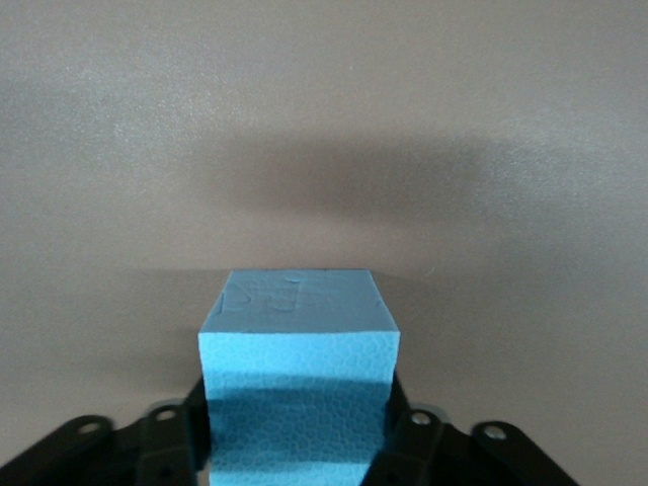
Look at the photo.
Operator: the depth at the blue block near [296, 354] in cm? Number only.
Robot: 11.6
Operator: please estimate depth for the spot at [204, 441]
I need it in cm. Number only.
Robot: 12.3
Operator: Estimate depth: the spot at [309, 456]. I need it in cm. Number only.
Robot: 12.8
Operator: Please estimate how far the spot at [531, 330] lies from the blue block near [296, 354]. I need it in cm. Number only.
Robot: 11.5
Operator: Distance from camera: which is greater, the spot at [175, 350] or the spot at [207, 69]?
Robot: spot at [175, 350]
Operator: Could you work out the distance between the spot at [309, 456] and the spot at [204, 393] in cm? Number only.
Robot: 4.0
